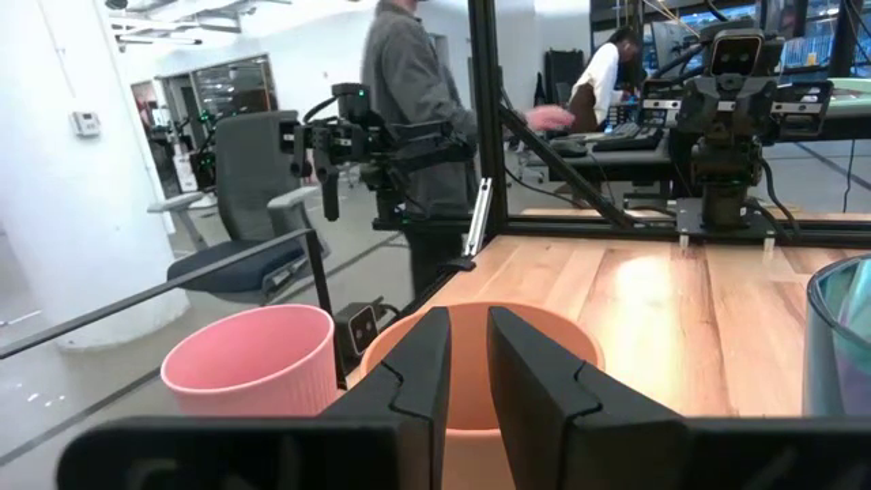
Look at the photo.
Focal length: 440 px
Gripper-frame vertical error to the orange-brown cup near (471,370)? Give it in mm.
66 mm down.
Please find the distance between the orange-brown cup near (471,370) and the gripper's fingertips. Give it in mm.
Approximately 97 mm.
